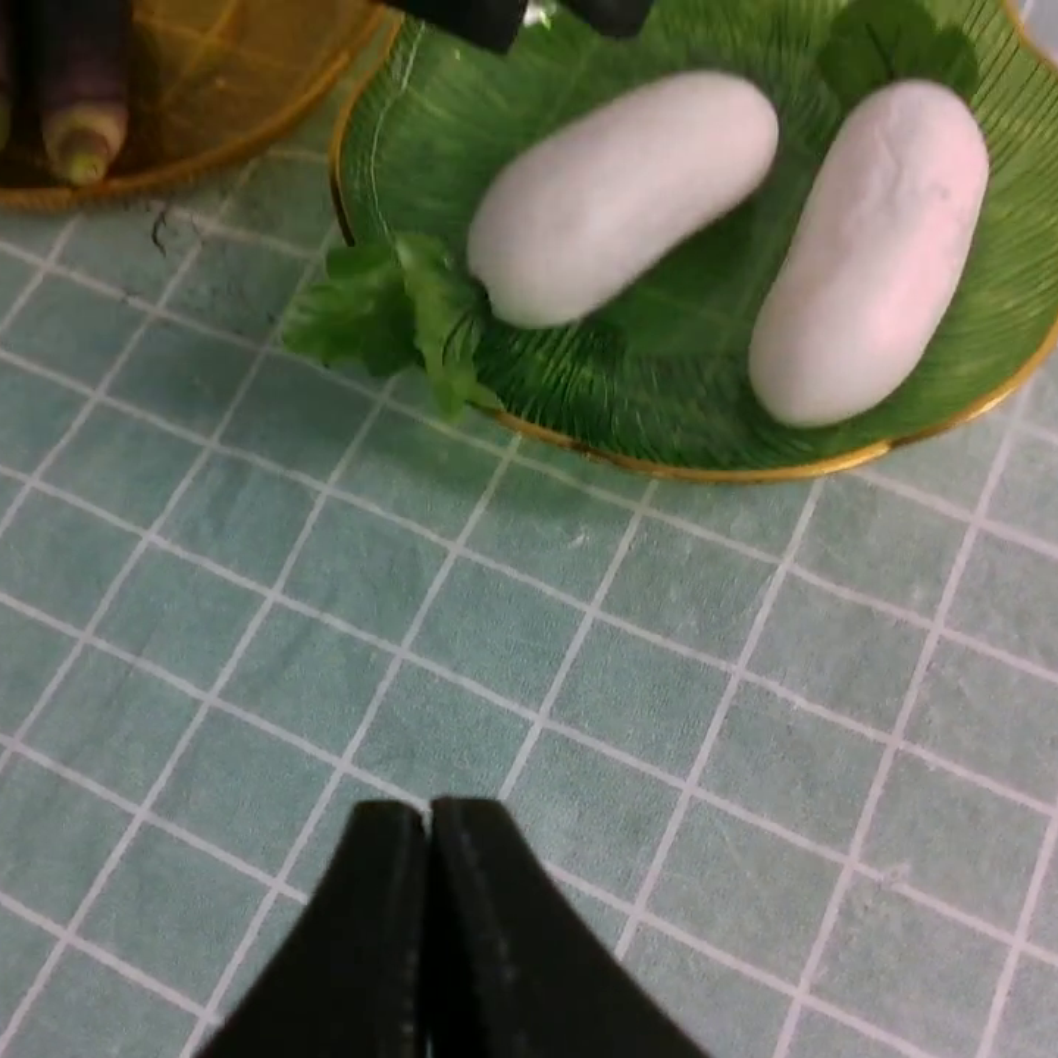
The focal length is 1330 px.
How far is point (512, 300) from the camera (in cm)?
43.7
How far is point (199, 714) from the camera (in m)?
0.419
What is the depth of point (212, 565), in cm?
44.3
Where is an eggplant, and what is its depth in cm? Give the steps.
Location: (69, 68)
Endpoints: (36, 93), (128, 93)
Span in the image = 128 - 36 = 92 px
Physical span ≈ 3.3 cm
Distance from the camera = focal length · physical span / span in the image = 1330 · 3.3 / 92 = 47.7 cm
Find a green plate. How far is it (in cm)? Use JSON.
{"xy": [625, 387], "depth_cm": 46.2}
